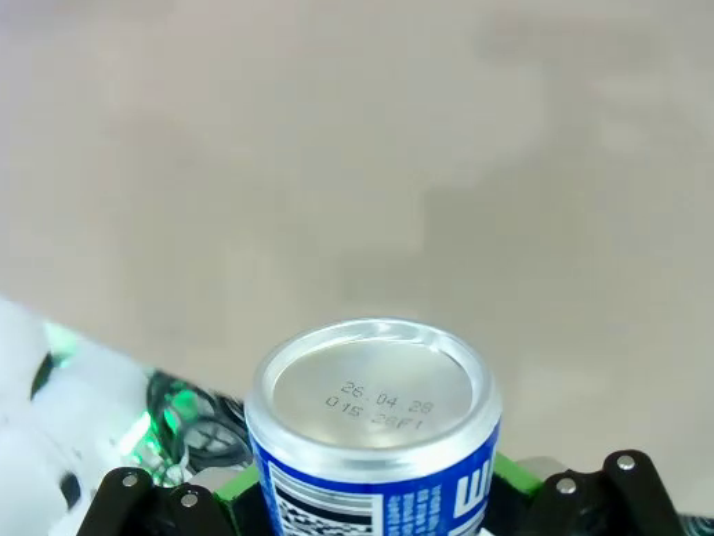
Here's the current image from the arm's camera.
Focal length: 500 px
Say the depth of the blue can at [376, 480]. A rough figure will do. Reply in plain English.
The distance from the camera to the blue can at [376, 480] is 8 centimetres.
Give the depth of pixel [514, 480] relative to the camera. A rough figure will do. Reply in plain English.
The estimated depth of pixel [514, 480] from the camera is 11 centimetres.
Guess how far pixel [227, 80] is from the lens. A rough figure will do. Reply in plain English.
The camera sees pixel [227, 80] at a depth of 22 centimetres.
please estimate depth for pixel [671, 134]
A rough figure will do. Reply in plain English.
Pixel [671, 134] sits 18 centimetres from the camera.
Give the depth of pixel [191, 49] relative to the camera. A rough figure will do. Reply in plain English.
Relative to the camera, pixel [191, 49] sits at a depth of 22 centimetres.
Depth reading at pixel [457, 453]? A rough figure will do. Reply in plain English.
Along the camera's viewing axis, pixel [457, 453] is 8 centimetres out.
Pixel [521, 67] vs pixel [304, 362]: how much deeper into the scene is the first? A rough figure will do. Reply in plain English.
The additional distance from the camera to pixel [521, 67], beyond pixel [304, 362], is 8 centimetres.
